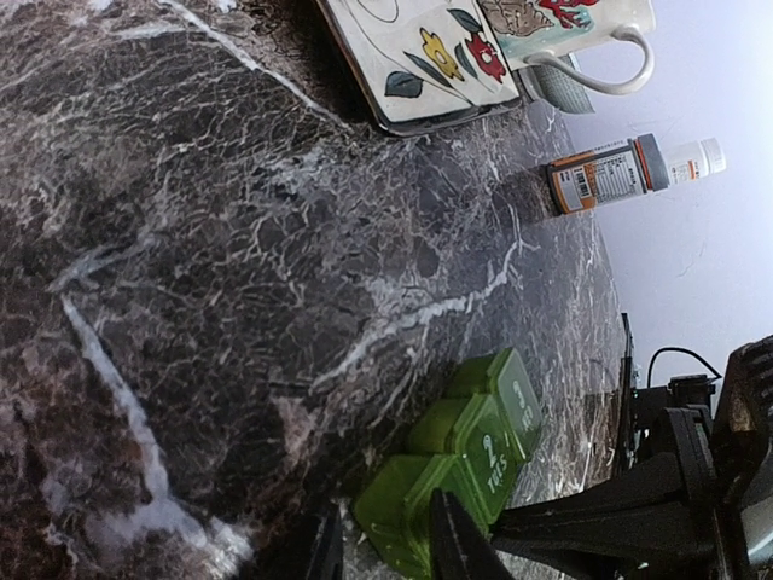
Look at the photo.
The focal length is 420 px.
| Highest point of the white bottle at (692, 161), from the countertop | 0.162m |
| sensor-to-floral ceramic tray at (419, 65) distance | 0.166m |
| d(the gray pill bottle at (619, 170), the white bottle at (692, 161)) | 0.069m |
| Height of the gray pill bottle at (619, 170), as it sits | 0.102m |
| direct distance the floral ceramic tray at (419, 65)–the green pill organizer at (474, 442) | 0.154m |
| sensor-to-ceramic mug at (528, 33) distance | 0.249m |
